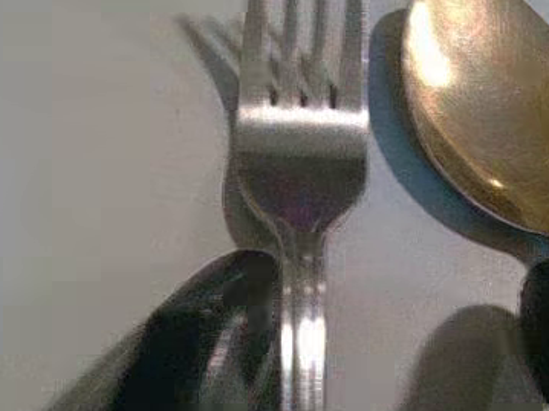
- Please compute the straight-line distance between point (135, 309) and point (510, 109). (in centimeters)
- As the crow flies, point (135, 309) to point (510, 109) is 7 centimeters.
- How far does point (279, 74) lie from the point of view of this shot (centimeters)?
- Point (279, 74) is at a depth of 12 centimeters.
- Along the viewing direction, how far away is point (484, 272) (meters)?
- From the viewpoint of this photo, point (484, 272) is 0.10 meters away.
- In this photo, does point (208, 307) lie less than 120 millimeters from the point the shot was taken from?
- yes
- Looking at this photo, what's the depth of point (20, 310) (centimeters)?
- Looking through the camera, point (20, 310) is about 10 centimeters away.
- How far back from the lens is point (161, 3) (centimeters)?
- Point (161, 3) lies at roughly 13 centimeters from the camera.
